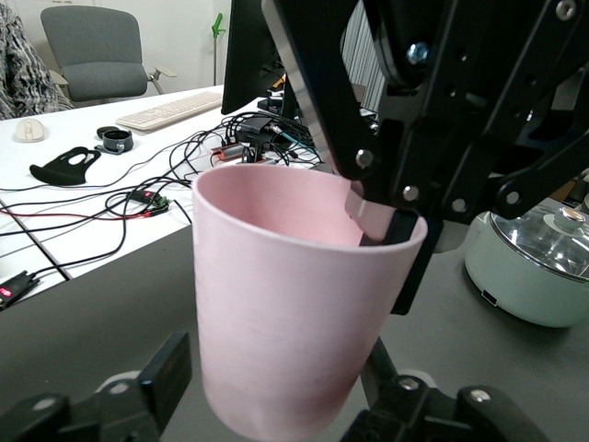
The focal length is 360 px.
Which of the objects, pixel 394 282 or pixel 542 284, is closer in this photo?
pixel 394 282

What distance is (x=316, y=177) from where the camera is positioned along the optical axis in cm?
15.0

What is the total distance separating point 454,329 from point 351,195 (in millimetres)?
604

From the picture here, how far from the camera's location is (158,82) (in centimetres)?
205.3

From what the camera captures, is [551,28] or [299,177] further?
[299,177]

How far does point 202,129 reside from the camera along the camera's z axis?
1.134m

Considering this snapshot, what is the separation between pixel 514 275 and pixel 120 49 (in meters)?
2.082

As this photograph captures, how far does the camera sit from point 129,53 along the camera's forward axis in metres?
1.907

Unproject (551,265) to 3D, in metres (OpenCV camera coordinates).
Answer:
(0.425, 0.068, 0.591)

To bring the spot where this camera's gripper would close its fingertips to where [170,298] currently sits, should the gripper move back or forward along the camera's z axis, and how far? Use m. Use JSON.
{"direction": "forward", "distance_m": 0.427}

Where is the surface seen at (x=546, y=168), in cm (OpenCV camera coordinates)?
(8.9, -2.0, 12.6)

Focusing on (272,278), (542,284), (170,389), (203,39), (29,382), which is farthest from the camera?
(203,39)

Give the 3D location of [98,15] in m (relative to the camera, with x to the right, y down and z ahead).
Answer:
(-0.991, -1.046, 1.763)

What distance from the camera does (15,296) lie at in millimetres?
541

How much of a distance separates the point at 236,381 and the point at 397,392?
0.168ft

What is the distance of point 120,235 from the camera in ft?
2.293

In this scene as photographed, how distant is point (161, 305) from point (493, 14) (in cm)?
58.6

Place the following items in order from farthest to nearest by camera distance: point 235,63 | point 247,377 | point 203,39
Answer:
1. point 203,39
2. point 235,63
3. point 247,377

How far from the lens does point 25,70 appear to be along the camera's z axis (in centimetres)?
127.0

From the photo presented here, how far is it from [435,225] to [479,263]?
0.664 metres

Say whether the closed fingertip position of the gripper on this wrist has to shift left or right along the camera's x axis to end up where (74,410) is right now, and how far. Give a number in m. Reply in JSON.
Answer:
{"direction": "left", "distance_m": 0.057}

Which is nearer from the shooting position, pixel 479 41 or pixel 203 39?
pixel 479 41

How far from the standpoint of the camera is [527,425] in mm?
90

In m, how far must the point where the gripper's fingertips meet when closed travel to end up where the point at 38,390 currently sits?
0.451

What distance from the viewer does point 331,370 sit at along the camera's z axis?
0.368 feet

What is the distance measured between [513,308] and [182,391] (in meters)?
0.686

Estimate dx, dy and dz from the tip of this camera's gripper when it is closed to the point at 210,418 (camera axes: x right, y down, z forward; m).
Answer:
(-0.101, 0.186, 0.289)
